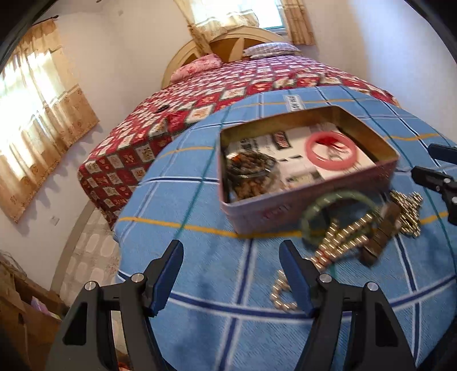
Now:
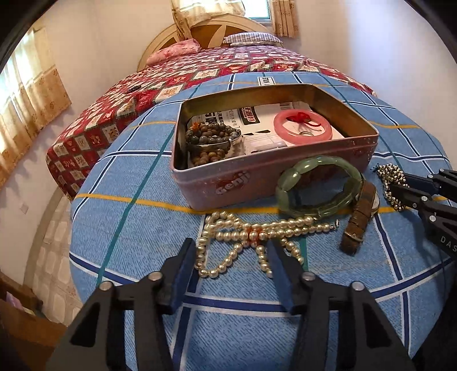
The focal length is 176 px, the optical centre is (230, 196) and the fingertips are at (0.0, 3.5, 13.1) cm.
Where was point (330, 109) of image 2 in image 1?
[355, 129]
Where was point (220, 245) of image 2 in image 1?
[263, 266]
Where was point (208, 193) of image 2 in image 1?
[253, 222]
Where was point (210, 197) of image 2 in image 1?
[254, 224]
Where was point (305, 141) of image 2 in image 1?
[334, 166]
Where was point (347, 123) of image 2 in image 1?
[371, 143]
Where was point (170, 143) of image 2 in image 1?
[211, 170]
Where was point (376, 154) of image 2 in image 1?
[398, 171]
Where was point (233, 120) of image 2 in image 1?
[267, 146]
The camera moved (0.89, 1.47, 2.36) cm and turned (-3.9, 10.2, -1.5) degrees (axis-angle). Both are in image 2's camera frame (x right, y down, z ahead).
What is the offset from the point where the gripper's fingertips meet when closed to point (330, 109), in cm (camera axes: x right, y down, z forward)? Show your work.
Same point in image 1: (355, 129)
Lens distortion: too large to triangulate
Estimated depth ≈ 19.6 cm
Right of the camera ≈ 14.1 cm
Down from the camera ≈ -12.2 cm
From the fingertips = (right, down, depth) − fingertips = (14.1, -12.2, 19.6) − (0.0, 3.5, 13.1) = (14.1, -15.7, 6.5) cm
Between the fingers? no
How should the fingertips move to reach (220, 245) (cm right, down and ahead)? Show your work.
Same point in image 1: (263, 266)
Lens distortion: small
With the camera's turn undone = (263, 266) rotated by (3.9, -10.2, 1.5) degrees = (229, 252)
Shift in x = 229 − 220 = 9 px, too small to triangulate
Estimated depth ≈ 12.9 cm
Right of the camera = (x − centre x) × depth / focal length = (220 − 230) × 12.9 / 176 = -0.7 cm
Down from the camera = (y − centre y) × depth / focal length = (245 − 196) × 12.9 / 176 = 3.6 cm
From the fingertips = (right, down, depth) − fingertips = (-0.7, 3.6, 12.9) − (0.0, 3.5, 13.1) = (-0.7, 0.1, -0.2) cm
Between the fingers? yes
